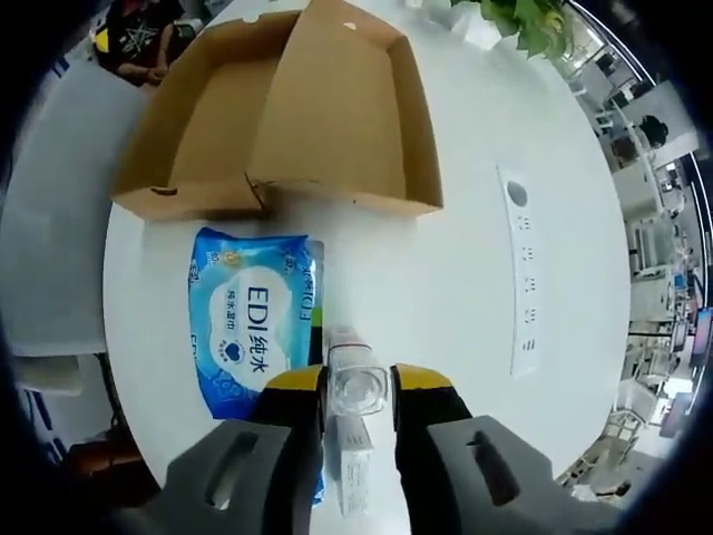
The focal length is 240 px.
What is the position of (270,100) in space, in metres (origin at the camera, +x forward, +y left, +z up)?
(0.144, 0.069, 0.130)

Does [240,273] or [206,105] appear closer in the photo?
[240,273]

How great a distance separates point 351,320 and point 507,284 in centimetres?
19.7

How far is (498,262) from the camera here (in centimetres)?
25.0

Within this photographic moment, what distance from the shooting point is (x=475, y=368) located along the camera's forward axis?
23.2 cm

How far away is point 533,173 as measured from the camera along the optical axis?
0.919 ft

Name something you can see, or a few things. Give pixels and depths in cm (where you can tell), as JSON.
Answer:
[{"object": "clear bottle", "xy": [357, 390]}, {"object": "blue wet wipes pack", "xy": [254, 318], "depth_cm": 17.9}]

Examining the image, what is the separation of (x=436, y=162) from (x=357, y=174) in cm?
7.7

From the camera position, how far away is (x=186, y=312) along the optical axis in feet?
0.658

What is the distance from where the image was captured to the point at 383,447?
0.208 m

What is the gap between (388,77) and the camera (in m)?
0.237

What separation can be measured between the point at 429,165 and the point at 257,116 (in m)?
0.214

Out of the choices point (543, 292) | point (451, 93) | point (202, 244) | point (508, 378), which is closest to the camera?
point (202, 244)

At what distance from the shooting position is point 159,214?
0.172 m

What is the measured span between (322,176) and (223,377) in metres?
0.193

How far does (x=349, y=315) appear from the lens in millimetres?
222

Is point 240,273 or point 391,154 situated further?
point 391,154

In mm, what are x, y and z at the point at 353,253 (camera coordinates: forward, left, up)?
(230, 3, 10)
